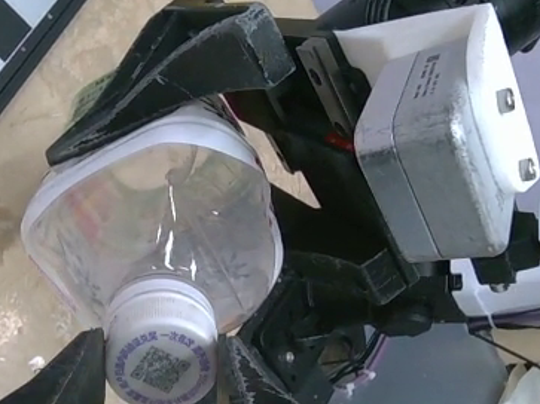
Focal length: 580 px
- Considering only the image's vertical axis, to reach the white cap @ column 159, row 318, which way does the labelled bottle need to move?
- down
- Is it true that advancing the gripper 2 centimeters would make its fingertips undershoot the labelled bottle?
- yep
